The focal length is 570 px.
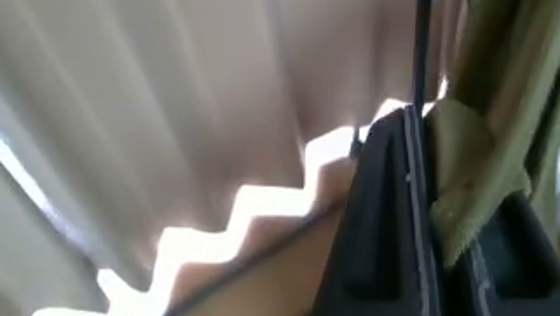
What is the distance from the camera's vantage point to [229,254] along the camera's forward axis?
3.917 ft

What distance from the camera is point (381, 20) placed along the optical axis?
3.560 feet

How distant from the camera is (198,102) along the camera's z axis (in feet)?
3.22

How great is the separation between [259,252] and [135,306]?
9.78 inches

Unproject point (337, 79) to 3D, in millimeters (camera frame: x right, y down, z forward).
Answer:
(120, -157, 1142)

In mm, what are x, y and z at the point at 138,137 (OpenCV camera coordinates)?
(-213, -33, 941)

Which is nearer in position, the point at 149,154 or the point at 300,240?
the point at 149,154

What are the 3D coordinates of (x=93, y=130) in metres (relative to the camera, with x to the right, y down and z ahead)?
(-0.266, -0.041, 0.898)

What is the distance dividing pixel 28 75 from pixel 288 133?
1.537 feet

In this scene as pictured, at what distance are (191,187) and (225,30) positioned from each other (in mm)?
306

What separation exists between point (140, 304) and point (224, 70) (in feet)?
1.58

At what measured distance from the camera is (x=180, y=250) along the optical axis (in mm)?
1179

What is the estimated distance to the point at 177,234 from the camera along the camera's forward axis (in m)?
1.16

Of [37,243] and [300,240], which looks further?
[300,240]

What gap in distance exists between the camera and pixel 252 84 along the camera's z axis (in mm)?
997

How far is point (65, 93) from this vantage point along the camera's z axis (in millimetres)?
837

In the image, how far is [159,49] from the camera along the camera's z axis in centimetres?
86.5

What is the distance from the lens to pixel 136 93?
878 mm

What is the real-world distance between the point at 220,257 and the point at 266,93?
369 mm

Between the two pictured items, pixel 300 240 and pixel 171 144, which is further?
pixel 300 240

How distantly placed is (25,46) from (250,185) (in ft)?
1.77
